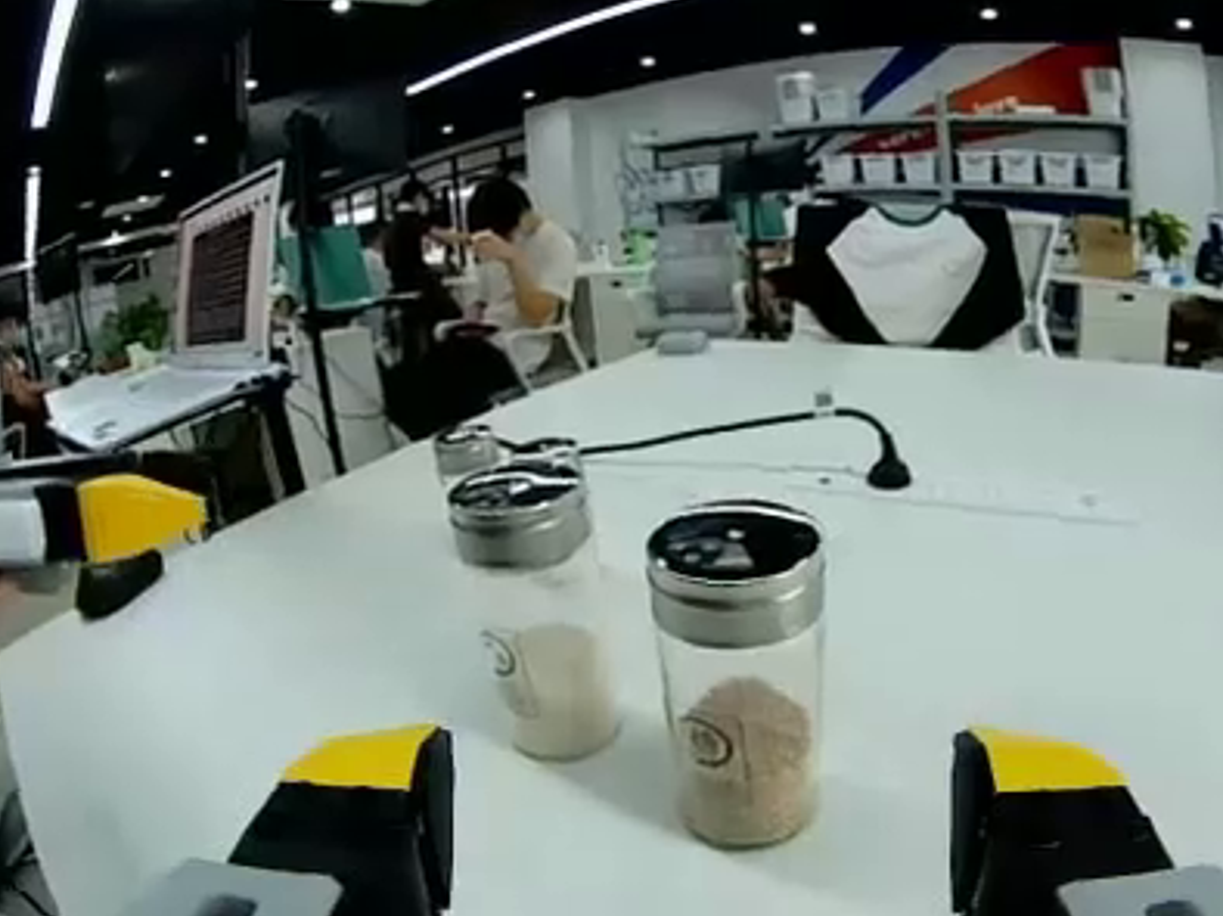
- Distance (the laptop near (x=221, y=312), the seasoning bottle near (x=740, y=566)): 32 in
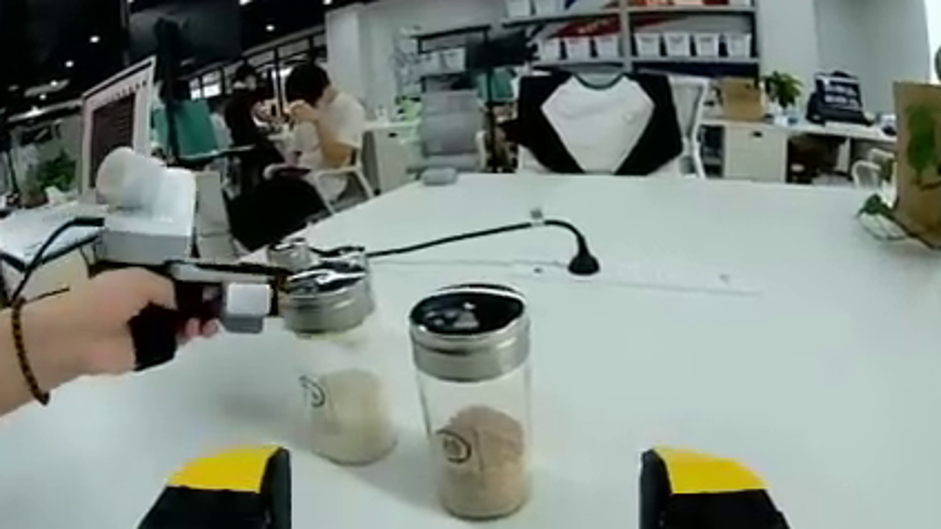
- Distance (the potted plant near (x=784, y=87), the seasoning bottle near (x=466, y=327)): 126 in
